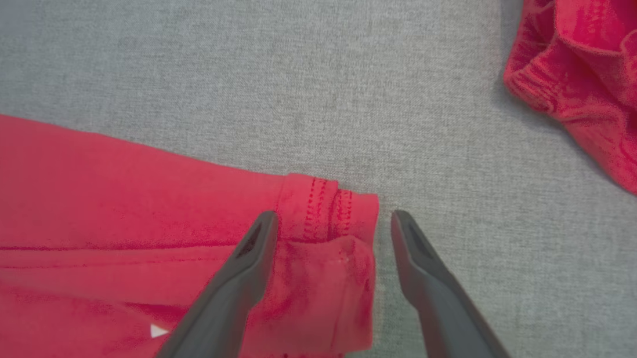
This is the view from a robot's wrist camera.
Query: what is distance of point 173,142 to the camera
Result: 0.141 m.
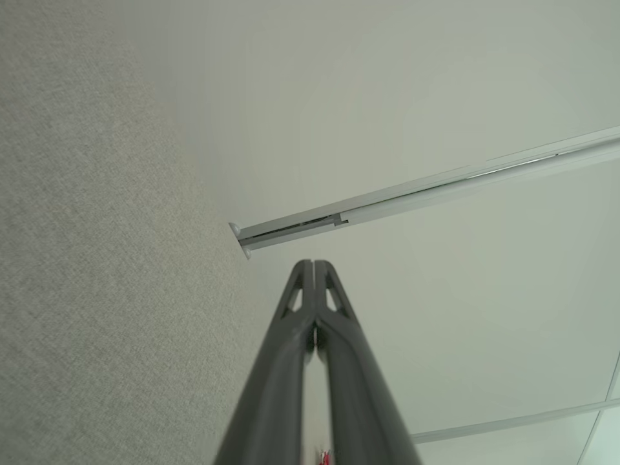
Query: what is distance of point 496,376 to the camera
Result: 1.034 m.
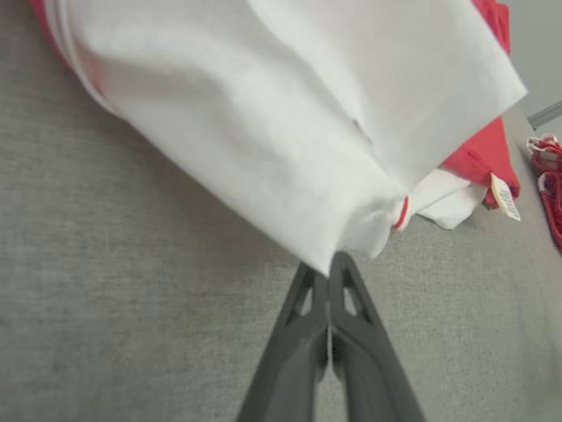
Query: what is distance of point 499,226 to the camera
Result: 0.299 m.
